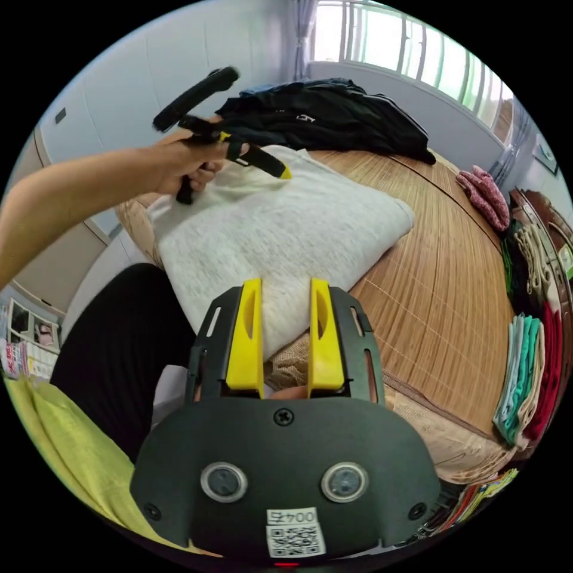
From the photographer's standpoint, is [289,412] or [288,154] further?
[288,154]

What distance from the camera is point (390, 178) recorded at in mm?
416

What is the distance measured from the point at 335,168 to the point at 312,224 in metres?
0.365

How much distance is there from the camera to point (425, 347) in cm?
20.7

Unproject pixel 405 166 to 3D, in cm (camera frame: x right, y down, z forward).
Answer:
(50.1, -52.4, 47.7)

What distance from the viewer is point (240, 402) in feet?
0.158

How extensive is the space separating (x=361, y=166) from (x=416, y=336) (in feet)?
1.767

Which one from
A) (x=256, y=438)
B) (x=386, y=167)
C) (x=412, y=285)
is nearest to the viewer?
(x=256, y=438)

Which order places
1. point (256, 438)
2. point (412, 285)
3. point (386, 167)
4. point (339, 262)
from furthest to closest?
point (386, 167), point (412, 285), point (339, 262), point (256, 438)

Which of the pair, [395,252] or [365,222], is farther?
[395,252]

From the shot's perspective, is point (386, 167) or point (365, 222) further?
point (386, 167)

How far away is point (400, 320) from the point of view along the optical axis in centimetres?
22.6

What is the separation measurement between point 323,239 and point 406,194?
0.441m

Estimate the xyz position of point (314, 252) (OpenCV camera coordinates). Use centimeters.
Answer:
(3.2, -4.5, 19.3)

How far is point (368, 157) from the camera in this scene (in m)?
0.470

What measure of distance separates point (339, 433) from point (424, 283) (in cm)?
33.4

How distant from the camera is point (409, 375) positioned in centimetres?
19.0

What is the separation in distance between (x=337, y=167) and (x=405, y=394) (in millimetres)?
581

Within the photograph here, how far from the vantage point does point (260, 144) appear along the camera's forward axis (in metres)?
0.461

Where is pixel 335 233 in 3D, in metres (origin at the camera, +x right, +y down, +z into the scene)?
(0.062, -0.073, 0.204)

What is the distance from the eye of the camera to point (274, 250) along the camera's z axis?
0.628 ft

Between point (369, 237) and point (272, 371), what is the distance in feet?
0.789

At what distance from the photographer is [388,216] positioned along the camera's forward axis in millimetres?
223
